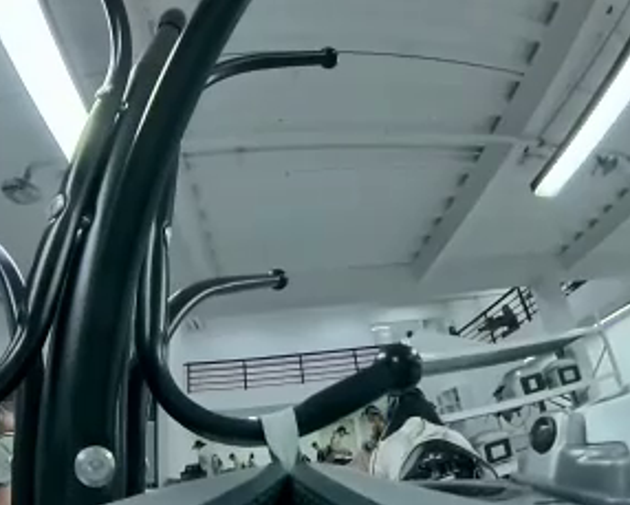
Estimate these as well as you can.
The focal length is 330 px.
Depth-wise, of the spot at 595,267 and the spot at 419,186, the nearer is the spot at 419,186.
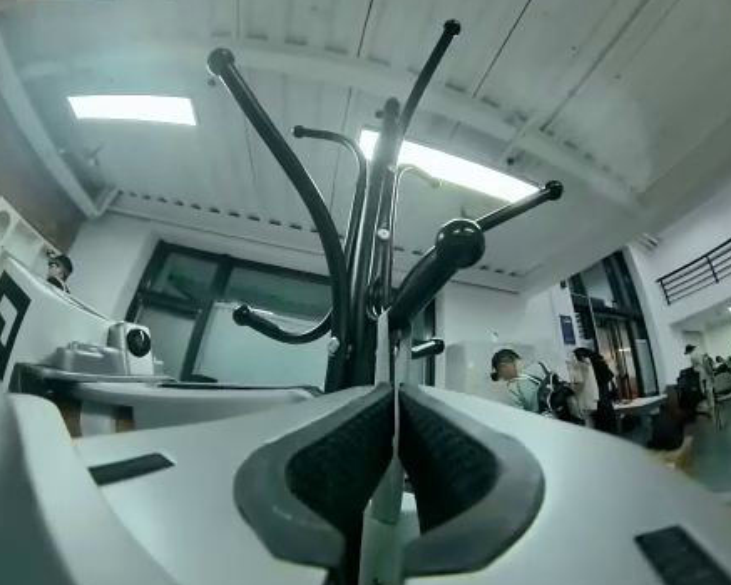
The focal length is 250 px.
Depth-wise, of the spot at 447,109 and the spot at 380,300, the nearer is the spot at 380,300.
